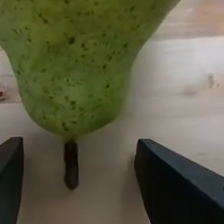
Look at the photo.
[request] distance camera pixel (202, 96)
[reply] 12.2 centimeters.
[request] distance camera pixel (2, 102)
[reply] 11.3 centimeters.
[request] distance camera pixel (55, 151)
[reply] 11.3 centimeters.
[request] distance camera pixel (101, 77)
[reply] 8.1 centimeters.
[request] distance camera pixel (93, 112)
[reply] 8.7 centimeters.
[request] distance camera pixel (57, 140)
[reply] 11.4 centimeters.
